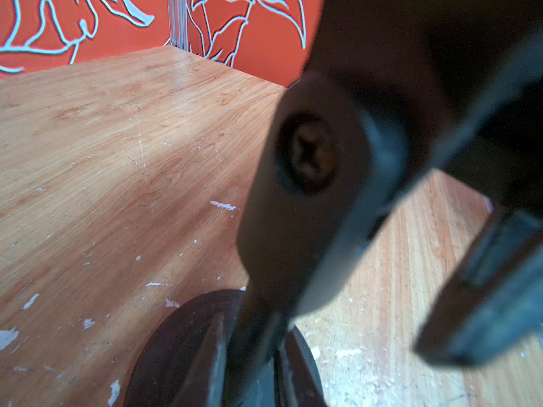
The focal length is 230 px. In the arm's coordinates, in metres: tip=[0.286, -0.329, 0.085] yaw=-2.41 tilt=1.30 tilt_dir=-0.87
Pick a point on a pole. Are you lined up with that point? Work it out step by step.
Pole: at (206, 373)
Where the gripper would land if lowered straight down: (234, 373)
Gap right in the picture ≈ -0.014 m
Gap up in the picture ≈ -0.022 m
Picture right, in the arm's axes = (cos(yaw), sin(yaw)) = (cos(-2.41), sin(-2.41)) = (-0.744, -0.668)
Picture up, in the arm's axes = (-sin(yaw), cos(yaw)) = (0.668, -0.744)
Move = gap right × picture right + gap up × picture up = -0.014 × (-0.744, -0.668) + (-0.022) × (0.668, -0.744) = (-0.004, 0.026) m
Target = tip + move = (0.286, -0.329) + (-0.004, 0.026) = (0.282, -0.303) m
Distance to move = √((-0.004)² + 0.026²) = 0.026 m
Lined up (within 0.02 m)? 0.026 ≥ 0.02, so no
